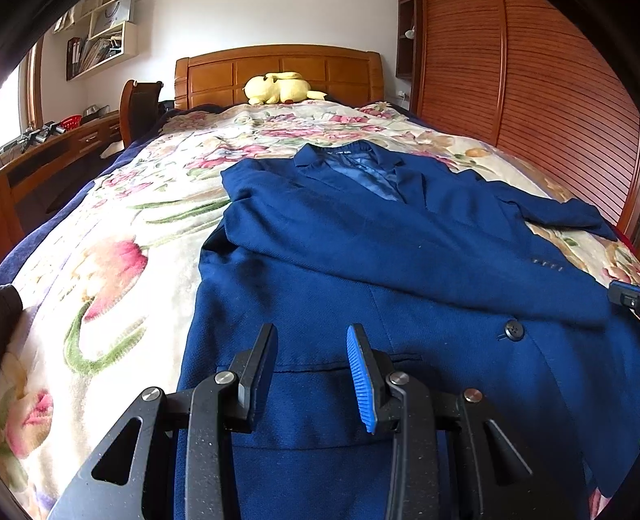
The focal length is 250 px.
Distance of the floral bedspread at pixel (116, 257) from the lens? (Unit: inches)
From where the picture was taken, the floral bedspread at pixel (116, 257) is about 8.1 inches away.
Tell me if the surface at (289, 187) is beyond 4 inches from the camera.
yes
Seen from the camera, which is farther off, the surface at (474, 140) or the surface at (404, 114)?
Given the surface at (474, 140) and the surface at (404, 114), the farther one from the lens is the surface at (404, 114).
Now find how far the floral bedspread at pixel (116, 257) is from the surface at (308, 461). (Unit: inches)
From the surface at (308, 461) to the floral bedspread at pixel (116, 257) it is 10.5 inches.
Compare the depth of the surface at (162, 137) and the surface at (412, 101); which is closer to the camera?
Of the surface at (162, 137) and the surface at (412, 101), the one in front from the camera's view is the surface at (162, 137).
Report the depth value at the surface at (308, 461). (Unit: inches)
Looking through the camera, the surface at (308, 461) is about 3.3 inches away.
